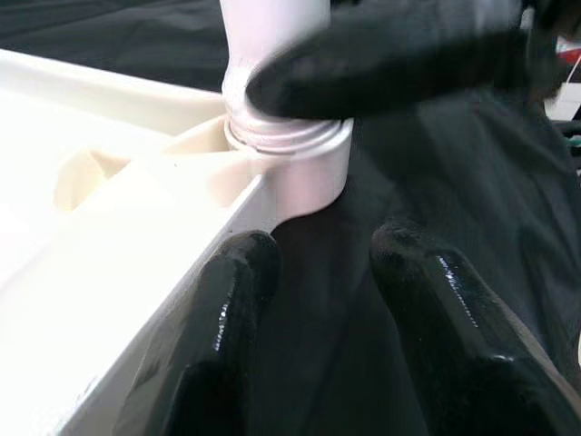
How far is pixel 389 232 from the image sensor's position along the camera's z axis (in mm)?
96

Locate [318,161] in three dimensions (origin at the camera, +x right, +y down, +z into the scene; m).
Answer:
(0.009, -0.022, 0.142)

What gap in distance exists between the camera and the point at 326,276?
0.15 metres

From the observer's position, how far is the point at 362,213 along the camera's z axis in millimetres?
174

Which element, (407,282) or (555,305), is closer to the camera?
(407,282)

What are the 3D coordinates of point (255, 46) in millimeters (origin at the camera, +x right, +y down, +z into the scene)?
(-13, -56, 120)

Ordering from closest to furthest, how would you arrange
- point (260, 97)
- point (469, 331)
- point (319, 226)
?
point (469, 331) → point (260, 97) → point (319, 226)

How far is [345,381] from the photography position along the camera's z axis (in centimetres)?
12.1

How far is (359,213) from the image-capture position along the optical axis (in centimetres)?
17.4

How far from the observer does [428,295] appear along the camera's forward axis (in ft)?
0.22

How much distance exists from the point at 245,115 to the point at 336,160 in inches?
1.63

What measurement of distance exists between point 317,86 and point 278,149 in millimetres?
35

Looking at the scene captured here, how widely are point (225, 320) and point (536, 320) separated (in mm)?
135

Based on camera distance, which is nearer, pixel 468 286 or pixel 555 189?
pixel 468 286

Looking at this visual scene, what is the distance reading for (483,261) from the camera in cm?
15.6

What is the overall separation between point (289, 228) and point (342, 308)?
4.6 cm

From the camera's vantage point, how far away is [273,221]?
0.16 meters

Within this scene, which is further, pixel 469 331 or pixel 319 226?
pixel 319 226

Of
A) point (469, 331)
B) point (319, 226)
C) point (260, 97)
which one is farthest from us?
point (319, 226)

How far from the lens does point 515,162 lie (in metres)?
0.20

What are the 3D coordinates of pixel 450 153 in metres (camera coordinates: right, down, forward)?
(0.084, -0.035, 0.199)

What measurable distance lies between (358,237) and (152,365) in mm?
118

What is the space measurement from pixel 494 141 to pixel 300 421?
176mm
